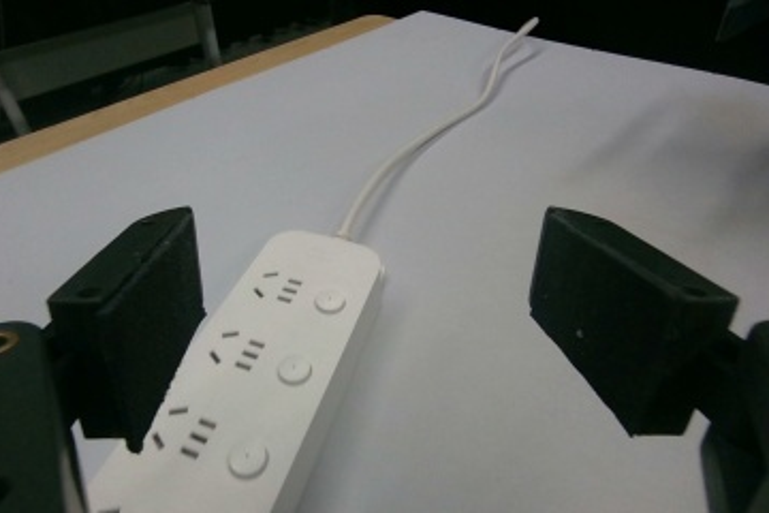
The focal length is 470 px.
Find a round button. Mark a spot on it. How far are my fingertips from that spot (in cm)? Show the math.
Where the fingertips would meet: pixel (356, 236), depth: about 10.8 cm
Round button: pixel (248, 456), depth: about 17.8 cm
Forward = object depth - fingertip depth = 17.8 - 10.8 = 7.0 cm
Right of the fingertips: about -3.8 cm
Down from the fingertips: about 8.2 cm
Total distance = sqrt(forward^2 + right^2 + down^2) = sqrt(7.0^2 + (-3.8)^2 + 8.2^2) = 11.4 cm
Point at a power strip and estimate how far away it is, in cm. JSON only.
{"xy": [246, 415], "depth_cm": 19.2}
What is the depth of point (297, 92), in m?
0.508
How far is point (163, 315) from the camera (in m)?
0.088
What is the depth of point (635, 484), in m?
0.195
